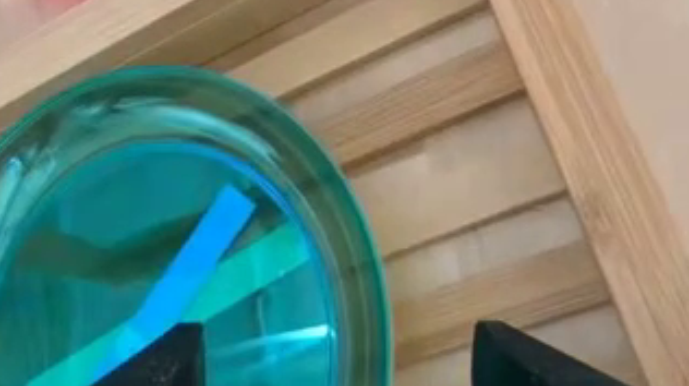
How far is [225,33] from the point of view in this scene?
201 mm

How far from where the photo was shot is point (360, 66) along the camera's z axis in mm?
193

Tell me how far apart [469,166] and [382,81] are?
34 mm

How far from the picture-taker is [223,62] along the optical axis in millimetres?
208

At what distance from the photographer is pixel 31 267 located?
0.641ft

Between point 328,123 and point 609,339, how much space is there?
8.7 centimetres

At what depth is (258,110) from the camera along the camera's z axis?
0.178 meters

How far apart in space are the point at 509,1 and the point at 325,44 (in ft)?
0.170

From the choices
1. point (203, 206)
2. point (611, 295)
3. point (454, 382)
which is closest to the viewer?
point (611, 295)

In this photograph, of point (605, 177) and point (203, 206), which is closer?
point (605, 177)

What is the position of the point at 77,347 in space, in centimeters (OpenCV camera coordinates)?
(-7.6, 4.4, 19.3)

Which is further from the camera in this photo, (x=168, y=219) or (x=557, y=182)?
(x=168, y=219)

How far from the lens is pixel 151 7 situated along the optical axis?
0.193m

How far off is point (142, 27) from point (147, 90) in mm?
20

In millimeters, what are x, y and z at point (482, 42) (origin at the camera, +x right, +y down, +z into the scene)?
(34, -38, 183)

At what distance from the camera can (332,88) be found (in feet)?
0.638

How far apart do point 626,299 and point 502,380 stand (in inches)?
2.30

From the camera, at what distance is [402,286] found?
0.175 m

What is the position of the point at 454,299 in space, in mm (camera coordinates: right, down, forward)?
(26, 26, 170)

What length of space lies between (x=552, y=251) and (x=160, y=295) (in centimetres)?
10.2

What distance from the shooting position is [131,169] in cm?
19.1

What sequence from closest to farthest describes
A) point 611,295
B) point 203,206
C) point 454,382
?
point 611,295, point 454,382, point 203,206

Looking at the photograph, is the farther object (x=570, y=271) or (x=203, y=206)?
(x=203, y=206)
